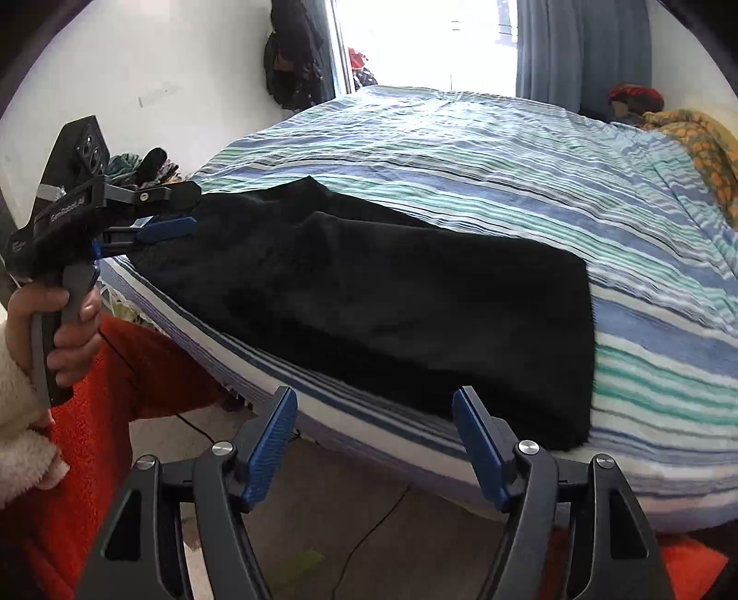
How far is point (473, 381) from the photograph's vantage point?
159 millimetres

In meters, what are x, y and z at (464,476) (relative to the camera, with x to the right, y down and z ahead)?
(0.051, 0.087, 0.135)

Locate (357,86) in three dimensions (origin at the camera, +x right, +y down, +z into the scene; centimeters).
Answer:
(-17.3, -264.7, 245.3)

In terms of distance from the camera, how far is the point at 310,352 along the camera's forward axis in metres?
0.193

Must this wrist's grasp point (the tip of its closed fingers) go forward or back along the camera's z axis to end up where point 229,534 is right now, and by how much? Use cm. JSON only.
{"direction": "back", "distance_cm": 8.6}

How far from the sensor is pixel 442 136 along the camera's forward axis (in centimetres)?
54.2

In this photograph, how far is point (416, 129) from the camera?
23.46 inches

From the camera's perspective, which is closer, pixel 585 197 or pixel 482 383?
pixel 482 383

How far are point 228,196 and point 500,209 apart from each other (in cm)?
39.1

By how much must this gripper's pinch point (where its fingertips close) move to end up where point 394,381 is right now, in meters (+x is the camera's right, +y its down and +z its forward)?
(0.013, 0.002, 0.044)

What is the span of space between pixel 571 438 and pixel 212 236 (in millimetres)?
404

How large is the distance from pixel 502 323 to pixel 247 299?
0.671 feet

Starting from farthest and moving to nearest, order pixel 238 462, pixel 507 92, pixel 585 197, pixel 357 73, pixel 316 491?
pixel 357 73 > pixel 507 92 > pixel 316 491 > pixel 585 197 > pixel 238 462

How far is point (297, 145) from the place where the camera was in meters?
0.629

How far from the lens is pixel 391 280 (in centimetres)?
22.6

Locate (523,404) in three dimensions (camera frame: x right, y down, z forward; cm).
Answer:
(8.7, 4.9, 14.4)

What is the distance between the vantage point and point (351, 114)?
0.824 m

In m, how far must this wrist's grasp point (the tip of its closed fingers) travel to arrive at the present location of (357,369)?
0.054

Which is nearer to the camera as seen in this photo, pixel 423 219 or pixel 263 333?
pixel 263 333

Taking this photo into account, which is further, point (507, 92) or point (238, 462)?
point (507, 92)

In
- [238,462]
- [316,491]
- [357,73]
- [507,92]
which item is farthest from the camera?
[357,73]

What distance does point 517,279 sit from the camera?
0.194m

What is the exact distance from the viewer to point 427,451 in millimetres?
149

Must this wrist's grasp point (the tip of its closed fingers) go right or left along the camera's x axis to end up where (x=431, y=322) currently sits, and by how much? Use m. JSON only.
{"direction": "right", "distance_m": 0.040}

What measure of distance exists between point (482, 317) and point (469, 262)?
0.048m

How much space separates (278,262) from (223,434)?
23.68 inches

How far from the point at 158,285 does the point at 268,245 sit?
14.4cm
